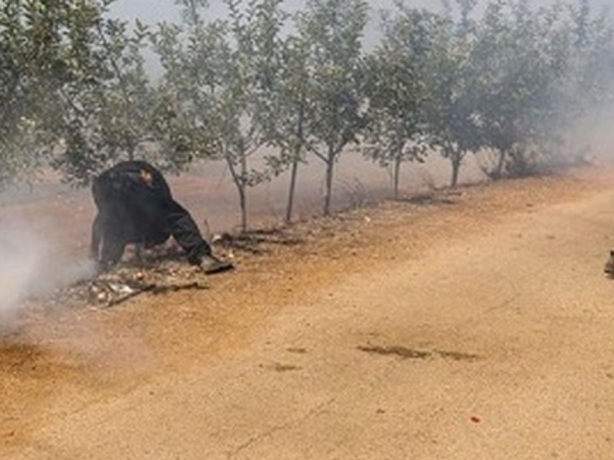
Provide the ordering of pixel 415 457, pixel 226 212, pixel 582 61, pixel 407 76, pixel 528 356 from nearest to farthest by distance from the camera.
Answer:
pixel 415 457
pixel 528 356
pixel 407 76
pixel 226 212
pixel 582 61

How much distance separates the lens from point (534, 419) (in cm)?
554

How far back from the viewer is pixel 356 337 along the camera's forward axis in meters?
7.35

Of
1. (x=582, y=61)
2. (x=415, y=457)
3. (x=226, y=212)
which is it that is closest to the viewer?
(x=415, y=457)

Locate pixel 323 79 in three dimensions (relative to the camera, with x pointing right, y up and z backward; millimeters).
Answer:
(261, 2192, -14242)

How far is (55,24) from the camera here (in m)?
9.32

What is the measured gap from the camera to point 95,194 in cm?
1049

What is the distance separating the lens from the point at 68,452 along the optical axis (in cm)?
515

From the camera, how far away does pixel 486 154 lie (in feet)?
82.9

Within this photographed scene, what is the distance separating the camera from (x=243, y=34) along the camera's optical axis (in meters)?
13.4

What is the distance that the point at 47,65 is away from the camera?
946cm

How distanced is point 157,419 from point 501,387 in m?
2.12

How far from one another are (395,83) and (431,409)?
10.2 metres

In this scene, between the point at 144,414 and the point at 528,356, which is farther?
the point at 528,356

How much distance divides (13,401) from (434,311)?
3.52m

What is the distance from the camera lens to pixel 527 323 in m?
7.67

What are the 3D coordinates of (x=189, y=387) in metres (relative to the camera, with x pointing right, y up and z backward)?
(-0.72, -0.98, -6.23)

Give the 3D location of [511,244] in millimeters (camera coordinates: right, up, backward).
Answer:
(2386, -170, -11274)

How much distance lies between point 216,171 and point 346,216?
11649 mm

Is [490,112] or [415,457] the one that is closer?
[415,457]

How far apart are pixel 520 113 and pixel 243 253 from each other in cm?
1137

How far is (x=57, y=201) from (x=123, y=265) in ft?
37.4

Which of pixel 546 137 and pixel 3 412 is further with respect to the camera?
pixel 546 137
